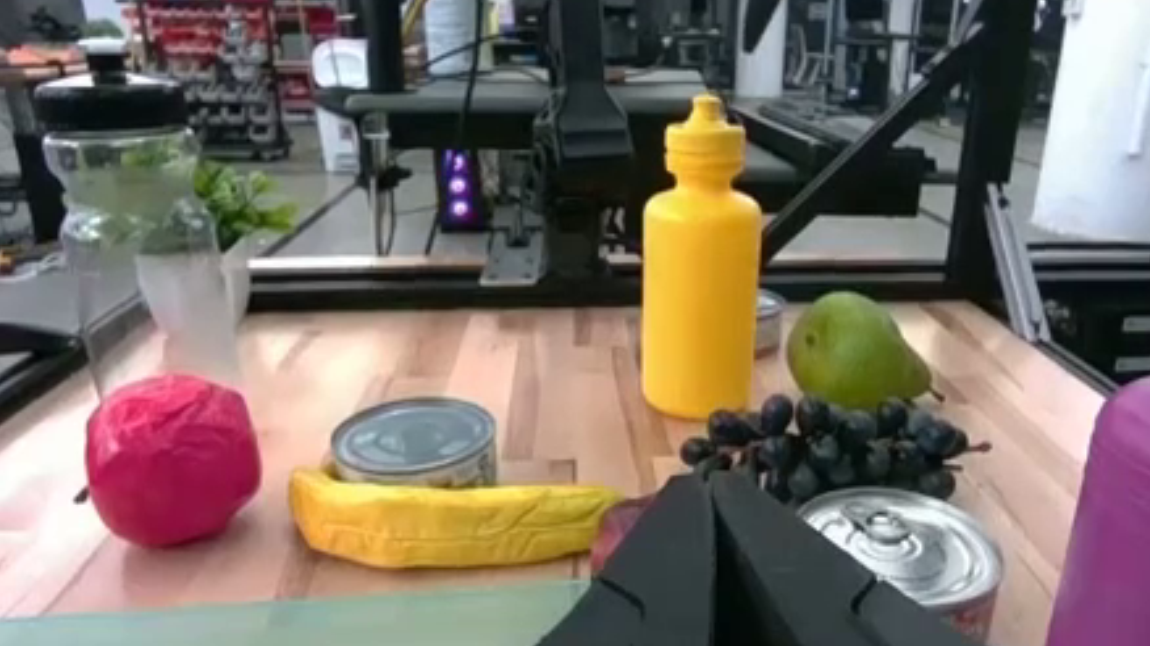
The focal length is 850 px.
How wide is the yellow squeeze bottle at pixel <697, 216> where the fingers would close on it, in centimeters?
about 6.8 centimeters

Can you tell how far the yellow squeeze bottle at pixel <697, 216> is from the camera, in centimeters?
about 49.4 centimeters

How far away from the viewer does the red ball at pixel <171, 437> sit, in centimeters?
about 38.0 centimeters

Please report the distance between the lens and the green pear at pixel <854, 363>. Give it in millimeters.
about 525 millimeters

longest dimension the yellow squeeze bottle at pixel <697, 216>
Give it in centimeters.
about 19.6 centimeters

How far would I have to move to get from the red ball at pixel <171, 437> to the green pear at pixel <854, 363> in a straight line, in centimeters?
about 37.5 centimeters

